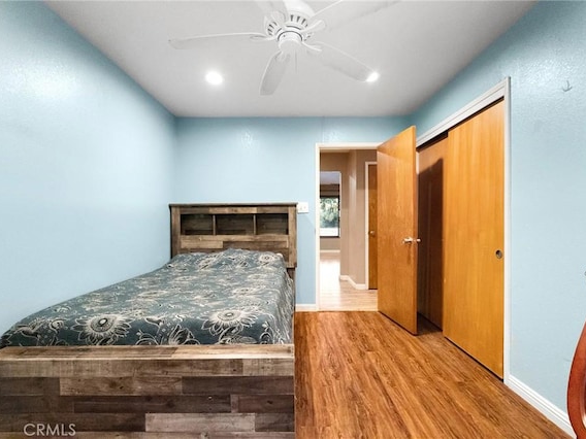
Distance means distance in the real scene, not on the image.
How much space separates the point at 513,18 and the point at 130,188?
2968mm

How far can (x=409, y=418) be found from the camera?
1.49m

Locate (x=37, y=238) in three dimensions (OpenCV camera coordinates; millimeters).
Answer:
(-1403, 105, 1483)

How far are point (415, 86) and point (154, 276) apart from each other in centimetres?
288

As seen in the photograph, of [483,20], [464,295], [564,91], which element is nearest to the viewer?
[564,91]

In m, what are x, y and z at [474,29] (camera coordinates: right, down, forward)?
(1.17, -1.23, 1.76)

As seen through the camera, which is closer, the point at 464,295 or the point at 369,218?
the point at 464,295

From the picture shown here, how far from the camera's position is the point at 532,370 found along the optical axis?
1610 millimetres

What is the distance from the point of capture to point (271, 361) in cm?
112

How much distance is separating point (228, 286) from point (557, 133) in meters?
2.11

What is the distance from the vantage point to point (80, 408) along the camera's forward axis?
3.72 feet

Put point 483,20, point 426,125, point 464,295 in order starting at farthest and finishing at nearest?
point 426,125, point 464,295, point 483,20

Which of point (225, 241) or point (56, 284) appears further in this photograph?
point (225, 241)

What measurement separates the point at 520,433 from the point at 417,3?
2.36 meters

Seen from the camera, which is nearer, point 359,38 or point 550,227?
point 550,227

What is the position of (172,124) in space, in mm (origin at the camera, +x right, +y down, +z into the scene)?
(-1408, -1117, 3173)

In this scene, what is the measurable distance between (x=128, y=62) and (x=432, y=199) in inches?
120

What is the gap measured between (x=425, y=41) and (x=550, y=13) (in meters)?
0.63

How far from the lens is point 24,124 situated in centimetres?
140

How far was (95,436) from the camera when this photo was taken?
44.5 inches

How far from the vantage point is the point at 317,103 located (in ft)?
9.44

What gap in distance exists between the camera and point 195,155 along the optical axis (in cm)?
327

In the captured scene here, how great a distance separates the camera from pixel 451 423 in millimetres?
1461
